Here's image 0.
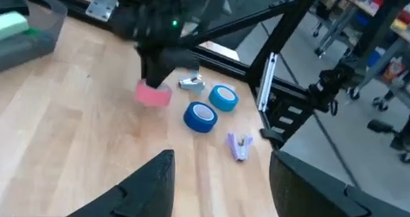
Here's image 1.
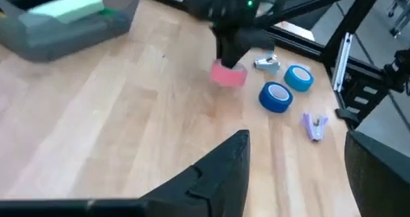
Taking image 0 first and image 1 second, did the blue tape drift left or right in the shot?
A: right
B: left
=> A
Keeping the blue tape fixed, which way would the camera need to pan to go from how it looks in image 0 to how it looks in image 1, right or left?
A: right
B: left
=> B
